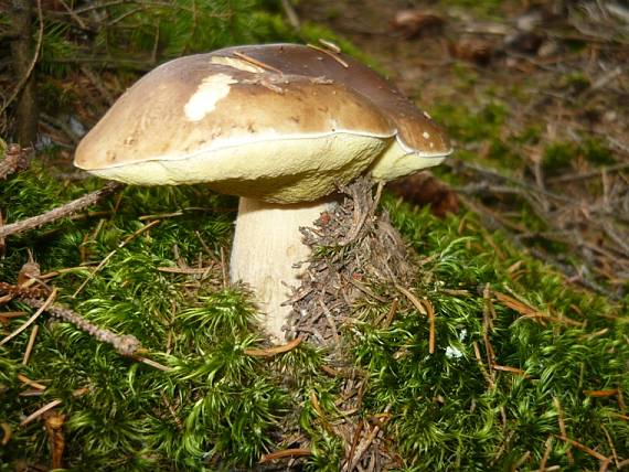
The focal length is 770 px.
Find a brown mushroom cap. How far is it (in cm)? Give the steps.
Pixel: (260, 124)
Edge pixels: (82, 140), (433, 124)
Size in pixels = sqrt((433 - 82)^2 + (140 - 124)^2) = 351 px
Real size: about 10.2 cm
Distance from the camera = focal length * real size / size in pixels = 770 * 10.2 / 351 = 22.4 cm
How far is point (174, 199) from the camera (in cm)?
32.1
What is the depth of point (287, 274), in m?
0.269
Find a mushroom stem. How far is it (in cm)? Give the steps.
Pixel: (272, 255)
Edge pixels: (273, 340), (277, 204)
Size in pixels = sqrt((277 - 273)^2 + (340 - 204)^2) = 136 px
Real size: about 4.8 cm
Distance from the camera = focal length * real size / size in pixels = 770 * 4.8 / 136 = 27.2 cm
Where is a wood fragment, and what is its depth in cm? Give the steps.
Pixel: (86, 325)
Edge pixels: (21, 297), (137, 350)
Size in pixels = sqrt((137 - 21)^2 + (350 - 297)^2) = 128 px
Real size: about 3.7 cm
Distance from the camera = focal length * real size / size in pixels = 770 * 3.7 / 128 = 22.3 cm
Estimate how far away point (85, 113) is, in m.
0.371
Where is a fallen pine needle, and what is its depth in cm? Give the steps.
Pixel: (114, 253)
Edge pixels: (72, 295), (159, 220)
Size in pixels = sqrt((159 - 72)^2 + (295 - 220)^2) = 115 px
Real size: about 4.4 cm
Distance from the camera = focal length * real size / size in pixels = 770 * 4.4 / 115 = 29.5 cm
